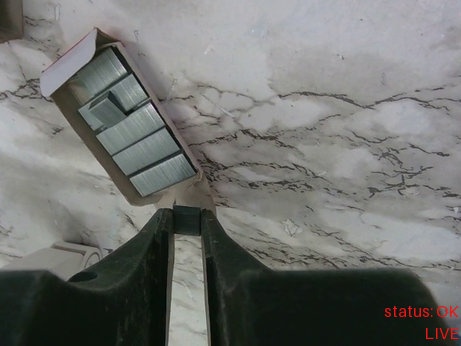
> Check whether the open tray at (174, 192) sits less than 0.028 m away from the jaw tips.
yes
